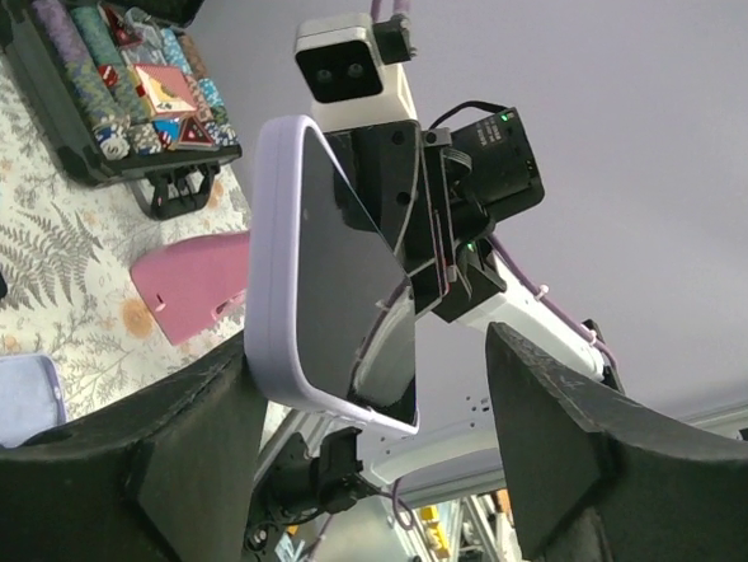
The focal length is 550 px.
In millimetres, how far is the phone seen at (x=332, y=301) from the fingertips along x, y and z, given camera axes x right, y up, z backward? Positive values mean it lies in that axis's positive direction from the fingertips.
[-13, 8, 4]
